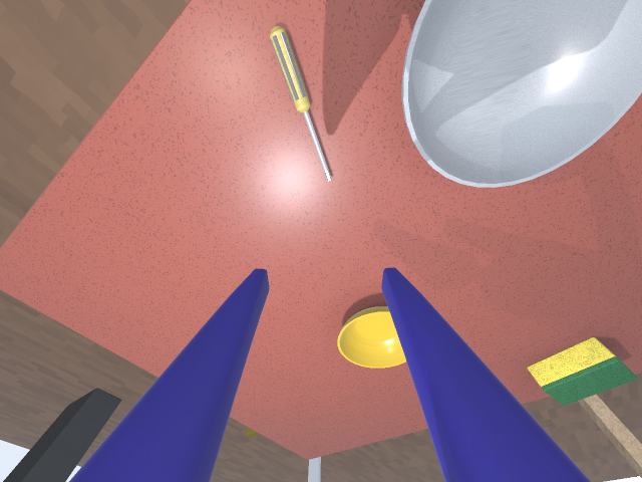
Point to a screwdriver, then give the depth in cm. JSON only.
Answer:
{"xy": [295, 83], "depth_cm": 18.8}

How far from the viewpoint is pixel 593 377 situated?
32.9 centimetres

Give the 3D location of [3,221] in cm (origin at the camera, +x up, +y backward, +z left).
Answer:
(9.2, -112.3, 148.9)

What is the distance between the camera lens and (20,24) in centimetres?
75.6

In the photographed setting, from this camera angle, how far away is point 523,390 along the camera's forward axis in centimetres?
41.5

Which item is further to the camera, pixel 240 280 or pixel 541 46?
pixel 240 280

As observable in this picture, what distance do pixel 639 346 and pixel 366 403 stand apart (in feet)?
1.38

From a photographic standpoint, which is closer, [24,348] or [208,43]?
[208,43]

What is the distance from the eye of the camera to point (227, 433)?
2.20 m

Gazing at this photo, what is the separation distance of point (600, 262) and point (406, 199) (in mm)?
248

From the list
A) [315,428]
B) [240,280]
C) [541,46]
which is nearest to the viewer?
[541,46]

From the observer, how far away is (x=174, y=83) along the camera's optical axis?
0.658 feet

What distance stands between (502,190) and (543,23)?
0.415 ft

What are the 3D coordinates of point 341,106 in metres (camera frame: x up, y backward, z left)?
(0.115, -0.206, -0.018)

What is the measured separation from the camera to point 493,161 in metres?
0.20

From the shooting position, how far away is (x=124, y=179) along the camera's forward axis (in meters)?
0.24

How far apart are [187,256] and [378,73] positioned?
10.91 inches

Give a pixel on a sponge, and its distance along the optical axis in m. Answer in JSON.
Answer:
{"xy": [580, 372], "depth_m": 0.331}

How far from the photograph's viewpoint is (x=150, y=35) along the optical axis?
0.76 m

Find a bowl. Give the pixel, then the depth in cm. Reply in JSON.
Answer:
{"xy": [518, 83], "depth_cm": 19.1}
